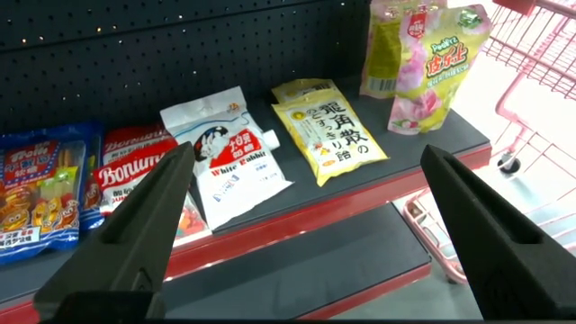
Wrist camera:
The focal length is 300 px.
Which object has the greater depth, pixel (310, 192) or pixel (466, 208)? Pixel (310, 192)
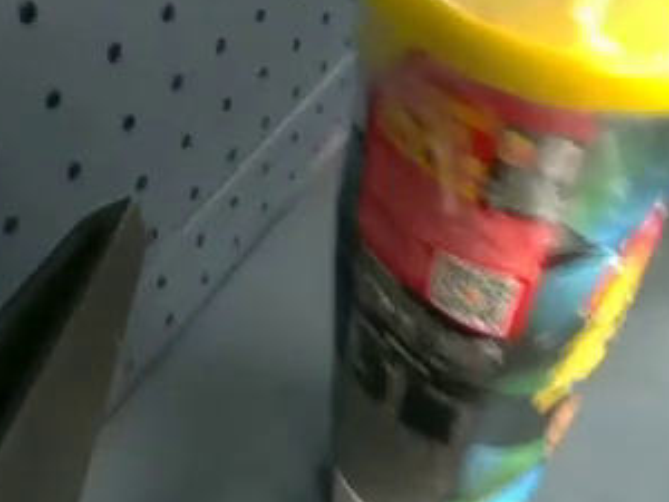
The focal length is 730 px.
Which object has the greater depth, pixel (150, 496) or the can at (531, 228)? Pixel (150, 496)
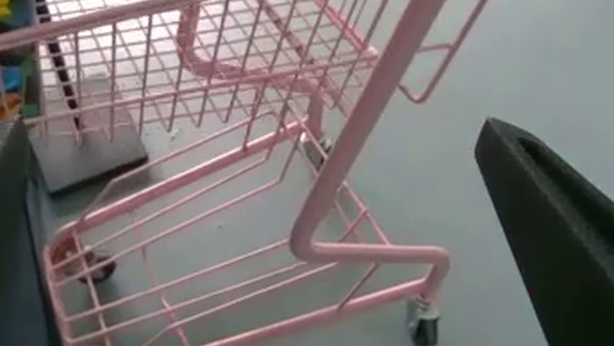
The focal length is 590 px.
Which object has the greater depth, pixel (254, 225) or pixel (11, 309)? Pixel (254, 225)
